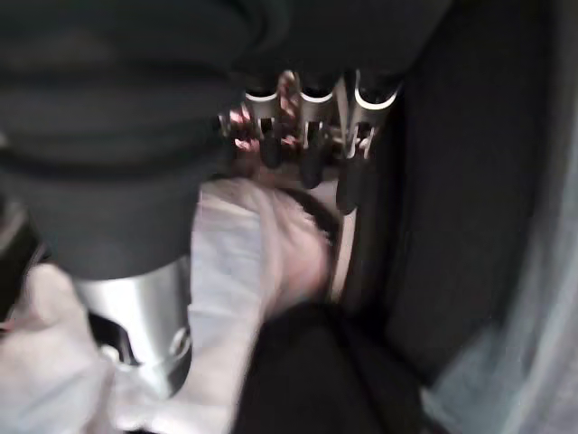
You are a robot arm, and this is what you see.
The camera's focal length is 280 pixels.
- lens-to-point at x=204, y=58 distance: 0.049 m
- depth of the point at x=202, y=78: 0.050 m
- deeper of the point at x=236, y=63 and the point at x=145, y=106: the point at x=236, y=63
